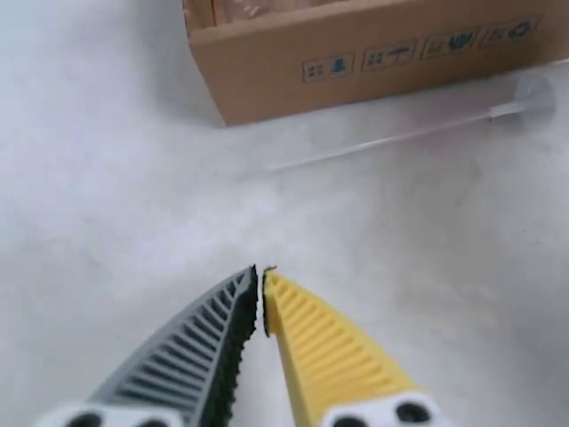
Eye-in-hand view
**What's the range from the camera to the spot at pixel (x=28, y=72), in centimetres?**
about 26.7 cm

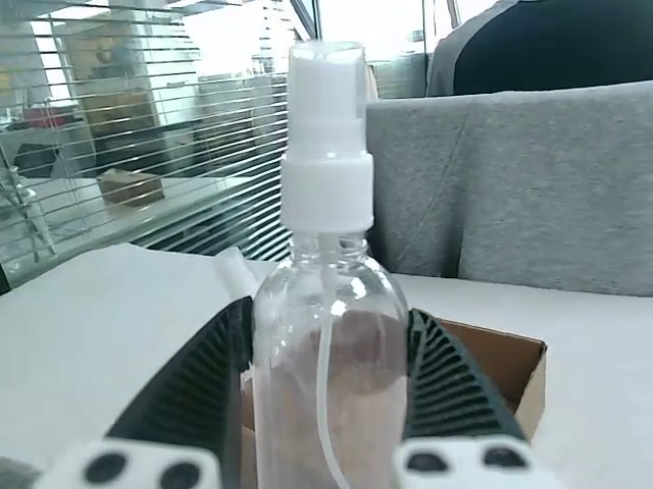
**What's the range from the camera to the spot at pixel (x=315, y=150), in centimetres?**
about 10.5 cm

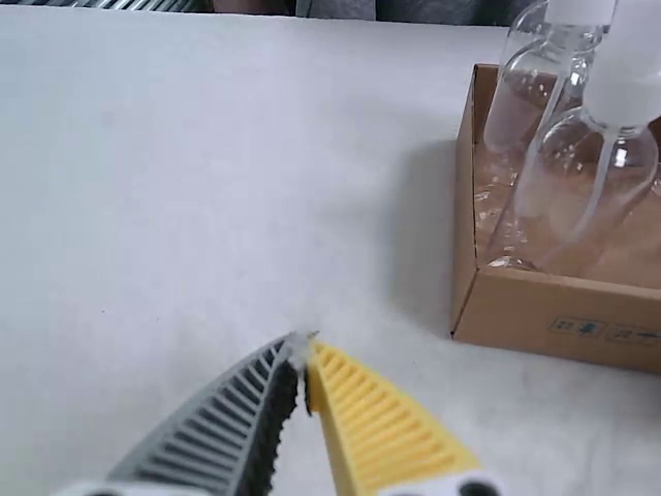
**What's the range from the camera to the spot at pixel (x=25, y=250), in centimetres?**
about 30.5 cm

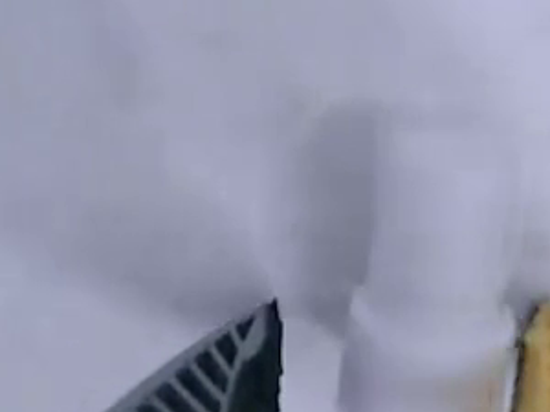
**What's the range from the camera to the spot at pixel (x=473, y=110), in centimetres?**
about 11.5 cm

